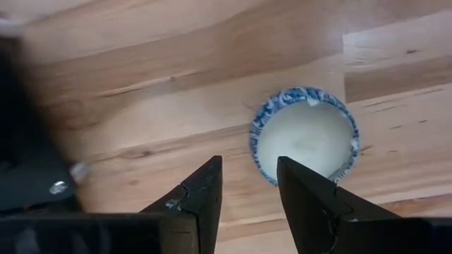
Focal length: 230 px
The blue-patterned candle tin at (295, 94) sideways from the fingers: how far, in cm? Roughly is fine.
3 right
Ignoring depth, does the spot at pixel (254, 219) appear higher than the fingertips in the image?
no
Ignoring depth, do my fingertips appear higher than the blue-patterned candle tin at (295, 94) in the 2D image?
no
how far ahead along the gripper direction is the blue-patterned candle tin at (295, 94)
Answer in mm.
28
